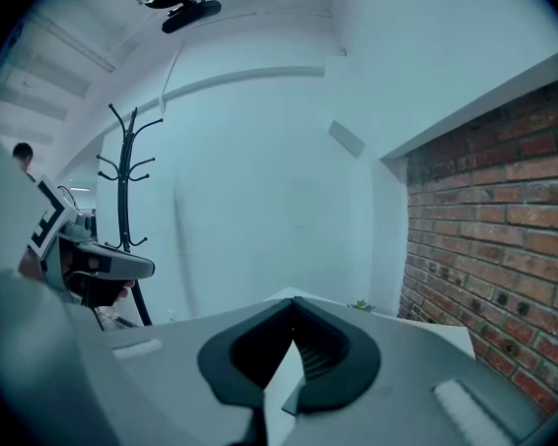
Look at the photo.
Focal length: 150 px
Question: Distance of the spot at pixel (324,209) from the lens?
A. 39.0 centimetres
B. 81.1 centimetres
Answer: B

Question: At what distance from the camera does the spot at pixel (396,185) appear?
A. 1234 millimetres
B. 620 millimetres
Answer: B

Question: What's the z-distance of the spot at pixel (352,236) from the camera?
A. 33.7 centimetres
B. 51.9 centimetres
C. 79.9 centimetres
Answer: C

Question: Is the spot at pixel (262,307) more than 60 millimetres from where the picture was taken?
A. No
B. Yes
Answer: B

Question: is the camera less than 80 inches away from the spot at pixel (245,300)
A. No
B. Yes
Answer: B

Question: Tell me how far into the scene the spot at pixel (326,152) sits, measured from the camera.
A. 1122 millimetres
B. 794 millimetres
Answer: B

